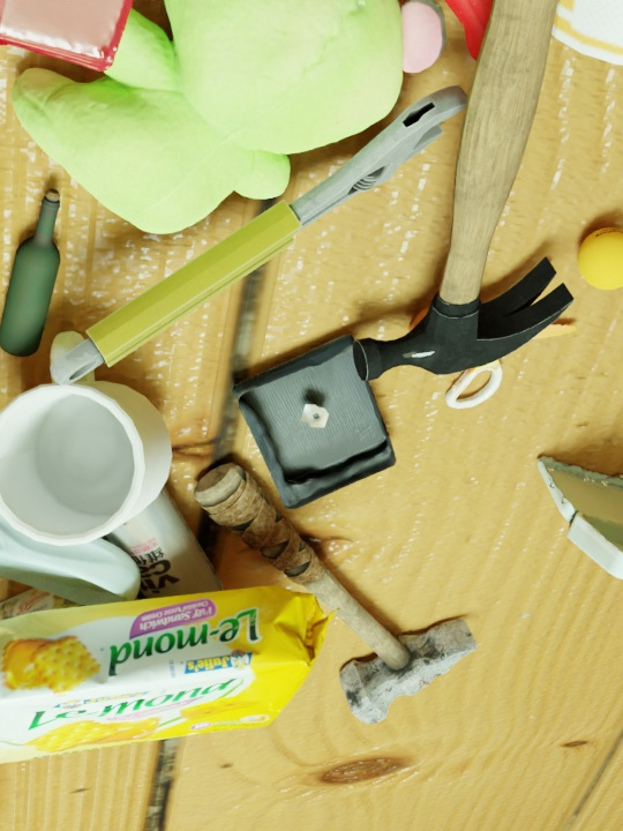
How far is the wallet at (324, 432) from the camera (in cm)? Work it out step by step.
Opposite edges: (292, 358), (347, 485)
True size across the line of sight ≈ 9.5 cm
Size in the image = √((347 − 292)² + (485 − 358)²) = 138 px
Focal length ≈ 1060 px
Distance from the camera = focal length × true size / size in the image = 1060 × 9.5 / 138 = 73.0 cm
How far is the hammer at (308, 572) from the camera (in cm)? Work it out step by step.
Opposite edges: (233, 463), (405, 696)
True size across the line of sight ≈ 22.8 cm
Size in the image = √((405 − 233)² + (696 − 463)²) = 290 px
Distance from the camera = focal length × true size / size in the image = 1060 × 22.8 / 290 = 83.3 cm
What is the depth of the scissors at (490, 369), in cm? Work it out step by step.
Opposite edges: (412, 318), (571, 333)
True size across the line of sight ≈ 11.1 cm
Size in the image = √((571 − 412)² + (333 − 318)²) = 160 px
Distance from the camera = focal length × true size / size in the image = 1060 × 11.1 / 160 = 73.5 cm
